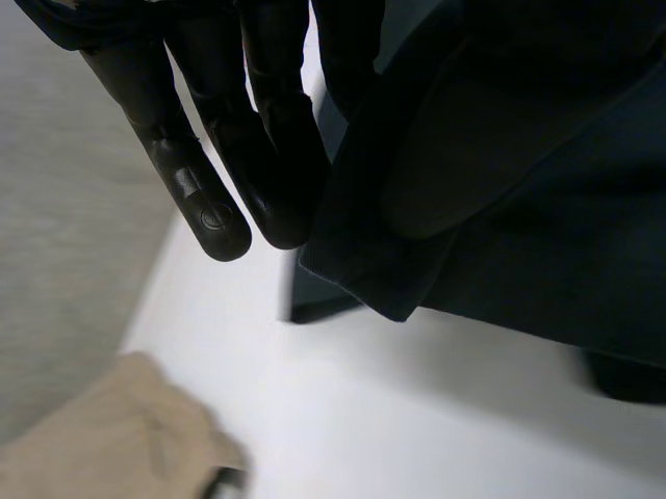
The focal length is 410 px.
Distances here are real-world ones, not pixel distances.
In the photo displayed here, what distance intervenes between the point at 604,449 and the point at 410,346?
112mm

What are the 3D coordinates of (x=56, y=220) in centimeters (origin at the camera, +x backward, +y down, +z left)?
(-63.1, -5.0, 43.2)

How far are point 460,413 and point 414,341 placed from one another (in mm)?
52

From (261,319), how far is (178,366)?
167 mm

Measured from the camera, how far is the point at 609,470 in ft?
0.544

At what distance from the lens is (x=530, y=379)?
0.201m

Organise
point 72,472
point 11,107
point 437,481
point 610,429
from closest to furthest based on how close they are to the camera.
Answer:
point 610,429, point 437,481, point 72,472, point 11,107

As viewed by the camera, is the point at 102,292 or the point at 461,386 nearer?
the point at 461,386

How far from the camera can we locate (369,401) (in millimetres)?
263

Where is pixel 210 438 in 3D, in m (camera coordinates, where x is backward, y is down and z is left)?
(-0.338, 0.154, 0.103)

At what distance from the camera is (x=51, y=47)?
62.3 centimetres

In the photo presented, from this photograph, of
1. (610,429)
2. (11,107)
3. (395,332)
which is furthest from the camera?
(11,107)

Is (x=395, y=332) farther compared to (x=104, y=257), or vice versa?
(x=104, y=257)

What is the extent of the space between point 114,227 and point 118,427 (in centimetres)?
36.9

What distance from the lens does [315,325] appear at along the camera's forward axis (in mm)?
331

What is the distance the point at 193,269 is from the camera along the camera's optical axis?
1.895 ft

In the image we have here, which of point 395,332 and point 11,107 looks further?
point 11,107

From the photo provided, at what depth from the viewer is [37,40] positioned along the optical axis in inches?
24.12

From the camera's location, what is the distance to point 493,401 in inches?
8.21

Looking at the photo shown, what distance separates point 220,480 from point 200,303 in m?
0.241

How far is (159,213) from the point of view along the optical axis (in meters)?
0.729

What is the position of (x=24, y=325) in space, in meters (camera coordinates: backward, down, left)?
(-0.607, 0.110, 0.465)

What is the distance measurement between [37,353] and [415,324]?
2.055ft
